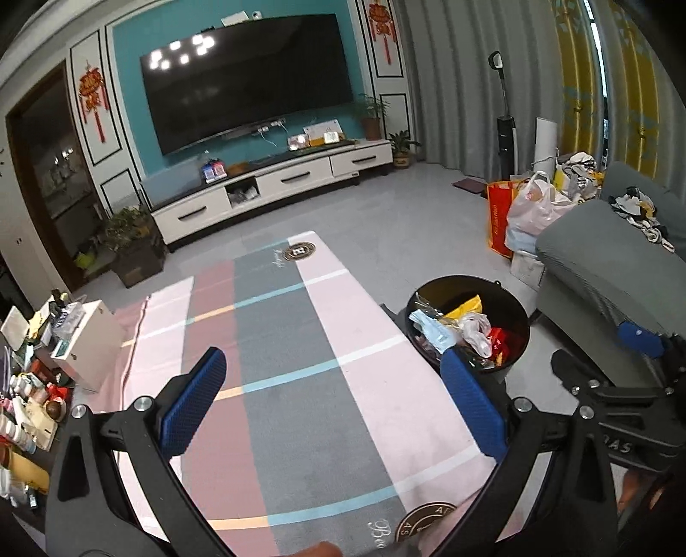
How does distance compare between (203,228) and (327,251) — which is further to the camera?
(203,228)

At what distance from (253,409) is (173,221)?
5.827 feet

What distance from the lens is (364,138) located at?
2162 millimetres

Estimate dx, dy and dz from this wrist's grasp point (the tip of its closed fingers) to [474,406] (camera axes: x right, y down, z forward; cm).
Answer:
(4.8, 1.0, -5.9)

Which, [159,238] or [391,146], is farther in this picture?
[391,146]

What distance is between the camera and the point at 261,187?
5.965ft

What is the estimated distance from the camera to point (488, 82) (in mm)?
1319

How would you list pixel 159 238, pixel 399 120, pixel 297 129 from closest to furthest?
pixel 159 238 → pixel 297 129 → pixel 399 120

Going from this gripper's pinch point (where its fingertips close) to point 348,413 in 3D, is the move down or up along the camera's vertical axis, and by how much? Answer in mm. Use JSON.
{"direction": "down", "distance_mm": 144}

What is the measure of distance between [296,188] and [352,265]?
983 millimetres

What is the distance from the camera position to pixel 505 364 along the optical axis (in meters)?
0.293

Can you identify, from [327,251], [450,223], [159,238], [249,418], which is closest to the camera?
[249,418]

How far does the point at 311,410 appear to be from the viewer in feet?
1.043

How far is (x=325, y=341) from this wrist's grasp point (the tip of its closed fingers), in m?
0.289

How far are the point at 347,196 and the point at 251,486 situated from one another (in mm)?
1936

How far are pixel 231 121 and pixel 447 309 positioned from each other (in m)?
1.982

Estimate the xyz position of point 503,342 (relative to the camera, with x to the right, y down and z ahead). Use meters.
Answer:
(0.302, 0.120, 0.383)

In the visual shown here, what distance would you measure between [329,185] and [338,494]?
212.2cm

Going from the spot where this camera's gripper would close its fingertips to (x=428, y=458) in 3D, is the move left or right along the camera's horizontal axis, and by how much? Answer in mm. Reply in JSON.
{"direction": "right", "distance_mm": 112}

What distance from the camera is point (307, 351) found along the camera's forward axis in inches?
15.73

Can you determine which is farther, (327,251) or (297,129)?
(297,129)

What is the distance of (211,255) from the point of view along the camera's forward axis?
1616 mm

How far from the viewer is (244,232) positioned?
1792 mm

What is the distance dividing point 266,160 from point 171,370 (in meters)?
1.816

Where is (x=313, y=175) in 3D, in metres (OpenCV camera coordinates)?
(-0.148, -0.765, 1.933)

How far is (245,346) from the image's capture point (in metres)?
0.424

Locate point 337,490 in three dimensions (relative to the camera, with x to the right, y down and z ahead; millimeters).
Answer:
(6, 246, 226)
